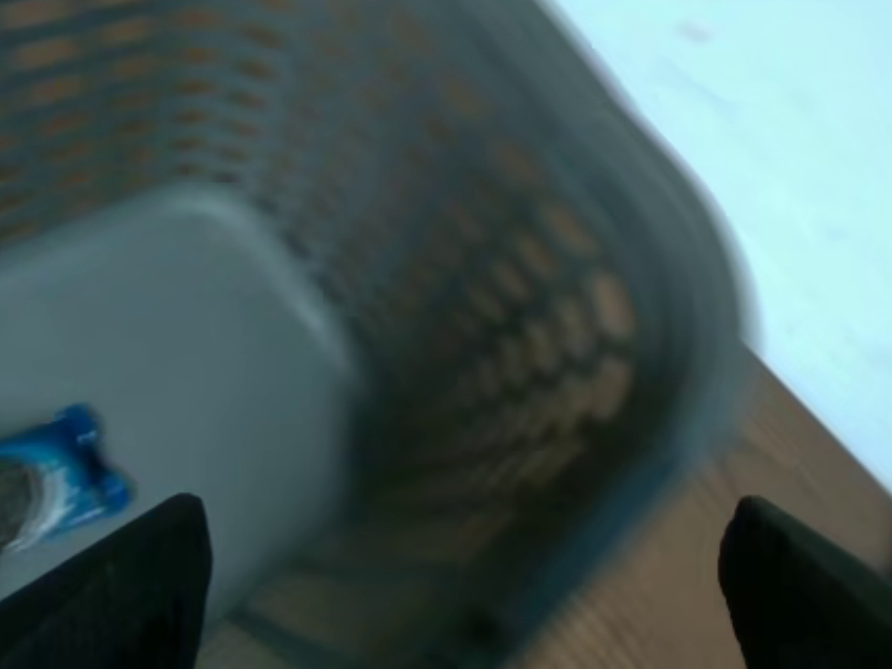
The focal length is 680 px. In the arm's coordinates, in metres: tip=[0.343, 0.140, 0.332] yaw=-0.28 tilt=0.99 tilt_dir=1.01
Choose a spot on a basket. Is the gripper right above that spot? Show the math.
Basket: at (231, 187)
Where the gripper would land: (220, 605)
Error right in the picture ≈ -0.034 m
Error up in the picture ≈ 0.242 m
Picture right, in the arm's axes = (cos(yaw), sin(yaw)) = (cos(-0.28), sin(-0.28)) = (0.961, -0.276)
Picture up, in the arm's axes = (-sin(yaw), cos(yaw)) = (0.276, 0.961)
Move = error right × picture right + error up × picture up = -0.034 × (0.961, -0.276) + 0.242 × (0.276, 0.961) = (0.034, 0.242) m
New position = tip + move = (0.343, 0.140) + (0.034, 0.242) = (0.377, 0.382) m
Length of the move = √(0.034² + 0.242²) = 0.244 m
Lined up (within 0.02 m)? 0.244 ≥ 0.02, so no
